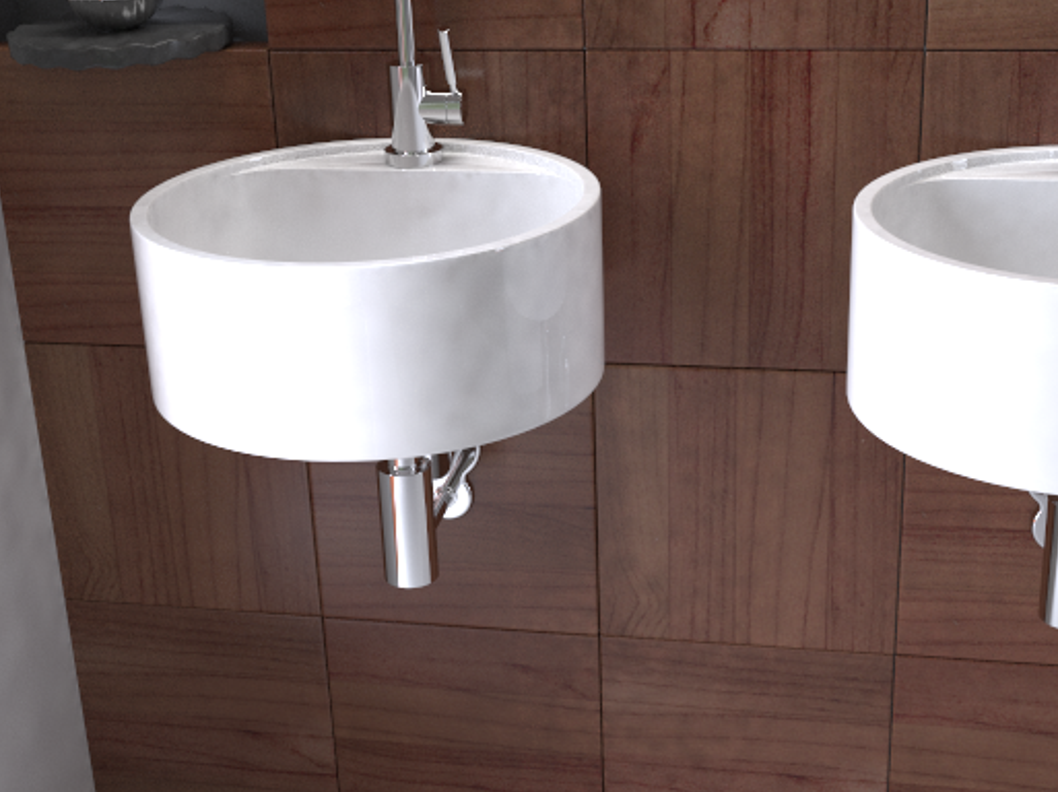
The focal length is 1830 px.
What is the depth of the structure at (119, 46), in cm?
183.0
